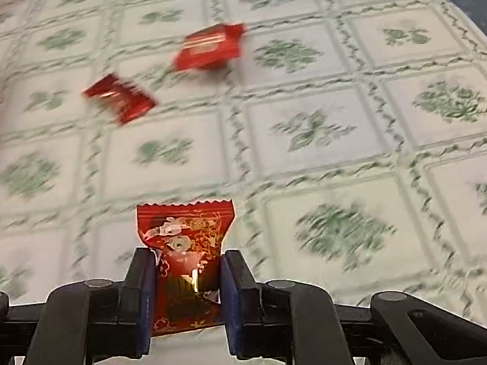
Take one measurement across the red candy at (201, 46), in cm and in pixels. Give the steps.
Real size ≈ 4.4 cm
Edge pixels: (180, 48), (239, 43)
Apparent size = √((239 - 180)² + (48 - 43)²) = 59 px
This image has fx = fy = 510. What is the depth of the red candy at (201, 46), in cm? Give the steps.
Depth = focal length × real size / apparent size = 510 × 4.4 / 59 = 38.0 cm
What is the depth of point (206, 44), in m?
0.368
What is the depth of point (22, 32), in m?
0.500
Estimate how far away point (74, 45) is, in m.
0.452
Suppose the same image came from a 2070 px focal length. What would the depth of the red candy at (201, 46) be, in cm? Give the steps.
Depth = focal length × real size / apparent size = 2070 × 4.4 / 59 = 154.4 cm
